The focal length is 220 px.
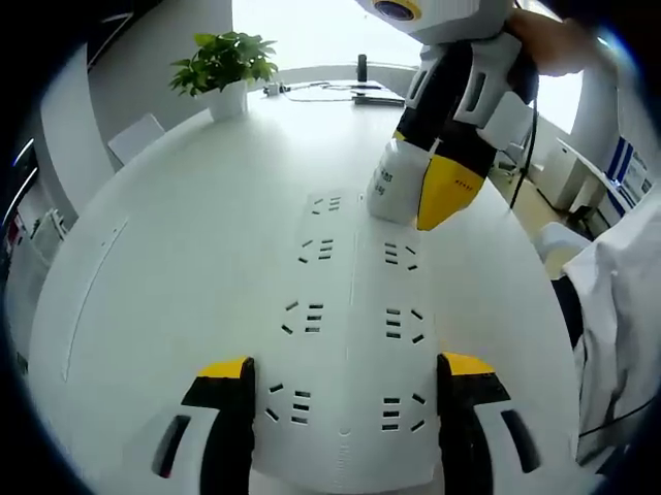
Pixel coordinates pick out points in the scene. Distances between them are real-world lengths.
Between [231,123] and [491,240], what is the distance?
680 mm

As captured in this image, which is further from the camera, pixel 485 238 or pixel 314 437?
pixel 485 238

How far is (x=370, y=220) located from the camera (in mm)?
148

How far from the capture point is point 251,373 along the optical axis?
3.48 inches

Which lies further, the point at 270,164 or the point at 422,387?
the point at 270,164

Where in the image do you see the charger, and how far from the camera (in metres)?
[390,185], 0.135 metres

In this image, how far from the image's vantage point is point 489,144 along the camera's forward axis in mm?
79

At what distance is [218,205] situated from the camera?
0.222m

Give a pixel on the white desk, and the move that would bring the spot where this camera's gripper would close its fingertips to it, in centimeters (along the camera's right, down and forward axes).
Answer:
(164, 236), offset (-20.5, -7.5, 7.2)

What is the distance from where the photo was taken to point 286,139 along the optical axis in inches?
13.34

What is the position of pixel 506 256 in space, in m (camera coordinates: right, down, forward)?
(0.158, -0.001, 0.163)

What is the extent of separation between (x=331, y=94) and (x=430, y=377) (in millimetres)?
917

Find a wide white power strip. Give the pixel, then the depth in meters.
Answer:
(351, 299), 0.109 meters

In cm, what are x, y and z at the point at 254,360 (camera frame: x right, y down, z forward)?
(-4.4, 5.3, 9.7)

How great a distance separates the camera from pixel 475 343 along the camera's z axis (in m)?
0.118

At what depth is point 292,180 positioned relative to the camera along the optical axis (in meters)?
0.243

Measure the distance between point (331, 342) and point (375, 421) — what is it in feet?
0.139

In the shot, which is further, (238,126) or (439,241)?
(238,126)

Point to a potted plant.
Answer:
[222, 67]

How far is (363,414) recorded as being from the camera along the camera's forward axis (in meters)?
0.075
